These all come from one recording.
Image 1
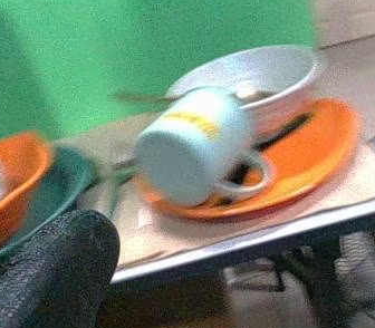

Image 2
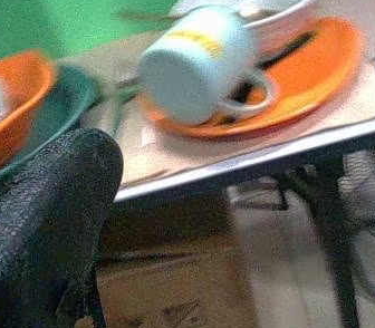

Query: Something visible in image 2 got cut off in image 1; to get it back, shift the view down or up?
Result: Down
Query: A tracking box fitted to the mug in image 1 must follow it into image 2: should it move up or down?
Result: Up
